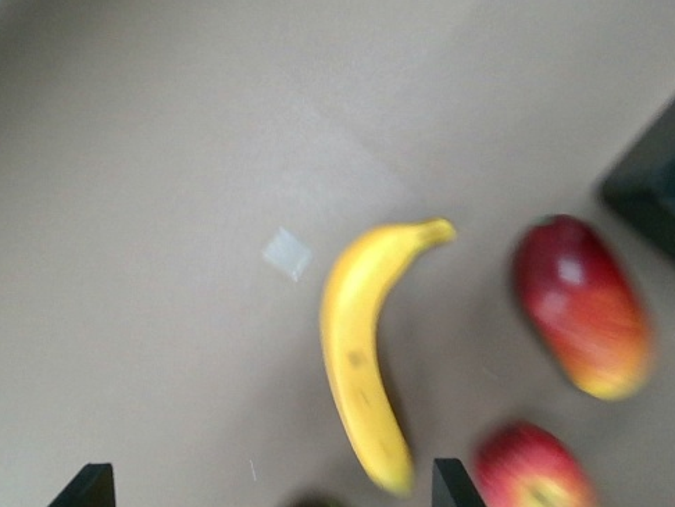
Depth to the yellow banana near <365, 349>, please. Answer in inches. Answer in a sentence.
Along the camera's viewing axis, the yellow banana near <365, 349> is 13.8 in out.
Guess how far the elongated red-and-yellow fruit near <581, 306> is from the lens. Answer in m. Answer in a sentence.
The camera sees the elongated red-and-yellow fruit near <581, 306> at a depth of 0.332 m.
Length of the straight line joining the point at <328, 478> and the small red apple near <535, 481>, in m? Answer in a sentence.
A string stretched from the point at <328, 478> to the small red apple near <535, 481> would measure 0.145 m.
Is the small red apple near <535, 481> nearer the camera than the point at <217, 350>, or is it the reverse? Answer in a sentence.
Looking at the small red apple near <535, 481> and the point at <217, 350>, what sits nearer the lens is the small red apple near <535, 481>.
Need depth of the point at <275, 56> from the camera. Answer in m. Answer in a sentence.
The z-distance from the camera to the point at <275, 56> is 0.379 m.
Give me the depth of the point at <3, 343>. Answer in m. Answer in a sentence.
From the viewpoint of this photo, the point at <3, 343> is 0.395 m away.
